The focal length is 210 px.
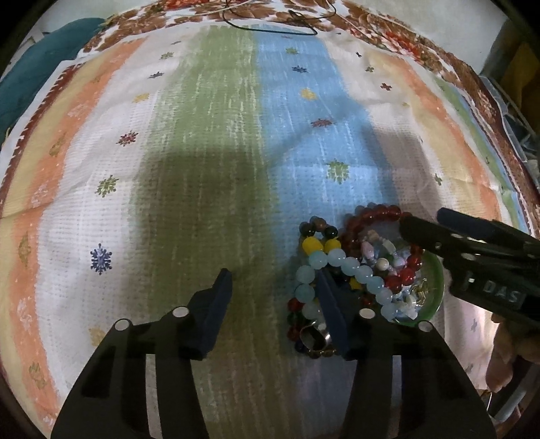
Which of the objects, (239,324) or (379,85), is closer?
(239,324)

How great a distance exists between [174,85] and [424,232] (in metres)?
0.272

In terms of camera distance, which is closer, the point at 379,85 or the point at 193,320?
the point at 193,320

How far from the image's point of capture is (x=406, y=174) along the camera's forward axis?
0.558 feet

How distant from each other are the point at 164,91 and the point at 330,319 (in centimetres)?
25.6

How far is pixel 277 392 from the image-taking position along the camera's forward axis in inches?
3.83

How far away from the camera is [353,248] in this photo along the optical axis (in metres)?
0.137

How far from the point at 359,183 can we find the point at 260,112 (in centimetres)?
11.0

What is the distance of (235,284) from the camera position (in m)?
0.121

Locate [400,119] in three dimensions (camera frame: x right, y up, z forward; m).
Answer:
(0.158, 0.129, 0.201)

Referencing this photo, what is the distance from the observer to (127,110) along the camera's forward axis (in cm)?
15.9

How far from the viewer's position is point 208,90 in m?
0.179

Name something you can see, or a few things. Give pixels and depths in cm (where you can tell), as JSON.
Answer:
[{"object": "striped cloth", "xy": [202, 135], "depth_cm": 15.7}, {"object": "wire rack", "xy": [517, 115]}, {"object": "multicolour bead bracelet", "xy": [313, 236]}, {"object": "black cord", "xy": [271, 31]}, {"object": "pale blue bead bracelet", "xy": [350, 266]}, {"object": "metal ring", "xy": [312, 335]}]

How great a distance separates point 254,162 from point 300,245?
7.1cm

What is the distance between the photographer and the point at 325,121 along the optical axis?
0.180 m

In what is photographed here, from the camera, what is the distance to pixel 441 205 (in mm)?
166

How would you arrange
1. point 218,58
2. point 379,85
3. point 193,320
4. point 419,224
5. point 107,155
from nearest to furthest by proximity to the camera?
point 193,320
point 419,224
point 107,155
point 218,58
point 379,85

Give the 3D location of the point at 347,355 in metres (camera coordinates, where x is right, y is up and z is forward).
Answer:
(0.027, -0.049, 0.061)
